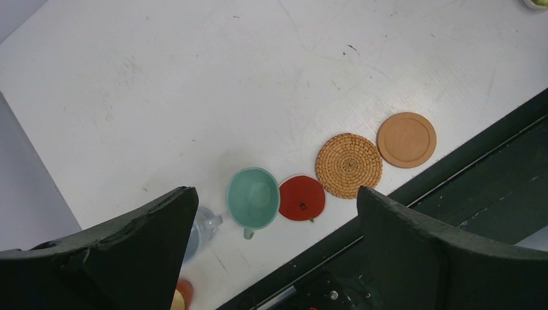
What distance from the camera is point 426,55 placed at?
1.485 ft

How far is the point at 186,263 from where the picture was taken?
413mm

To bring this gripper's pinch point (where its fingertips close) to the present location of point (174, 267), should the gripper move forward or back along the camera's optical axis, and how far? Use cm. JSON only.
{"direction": "back", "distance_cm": 2.9}

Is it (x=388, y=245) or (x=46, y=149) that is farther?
(x=46, y=149)

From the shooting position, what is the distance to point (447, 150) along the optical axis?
444 millimetres

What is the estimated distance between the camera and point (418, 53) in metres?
0.46

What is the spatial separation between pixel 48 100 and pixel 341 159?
60.3 centimetres

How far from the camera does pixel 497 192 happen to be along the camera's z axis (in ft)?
1.42

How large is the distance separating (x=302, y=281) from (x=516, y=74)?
18.82 inches

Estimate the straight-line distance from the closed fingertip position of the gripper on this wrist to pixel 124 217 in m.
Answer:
0.07

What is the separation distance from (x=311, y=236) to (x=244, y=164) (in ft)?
0.56

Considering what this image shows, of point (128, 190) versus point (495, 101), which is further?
point (128, 190)

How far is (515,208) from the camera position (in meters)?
0.43

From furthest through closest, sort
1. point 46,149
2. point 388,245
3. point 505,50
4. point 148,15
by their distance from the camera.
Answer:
point 46,149
point 148,15
point 505,50
point 388,245

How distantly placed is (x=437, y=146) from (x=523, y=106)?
0.465ft

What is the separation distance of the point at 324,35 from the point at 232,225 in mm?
369

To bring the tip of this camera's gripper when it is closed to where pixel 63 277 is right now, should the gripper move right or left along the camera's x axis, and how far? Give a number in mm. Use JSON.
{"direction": "left", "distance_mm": 44}

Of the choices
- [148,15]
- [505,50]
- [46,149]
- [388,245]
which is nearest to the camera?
[388,245]

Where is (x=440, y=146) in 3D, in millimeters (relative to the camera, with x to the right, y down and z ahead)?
(261, -18, 446)

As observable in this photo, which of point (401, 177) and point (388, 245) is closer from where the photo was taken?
point (388, 245)

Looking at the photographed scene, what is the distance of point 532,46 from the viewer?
16.83 inches

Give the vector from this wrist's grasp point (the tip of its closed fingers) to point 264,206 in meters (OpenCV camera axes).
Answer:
(-0.021, 0.064, 0.327)

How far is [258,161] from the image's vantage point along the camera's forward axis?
495 mm

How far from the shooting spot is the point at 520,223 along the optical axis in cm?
42.6

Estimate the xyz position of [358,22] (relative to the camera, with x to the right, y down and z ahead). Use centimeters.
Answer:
(13.6, -23.0, 47.1)

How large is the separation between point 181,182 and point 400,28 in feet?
1.53

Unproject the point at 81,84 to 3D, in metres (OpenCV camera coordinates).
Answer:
(-0.395, -0.149, 0.559)
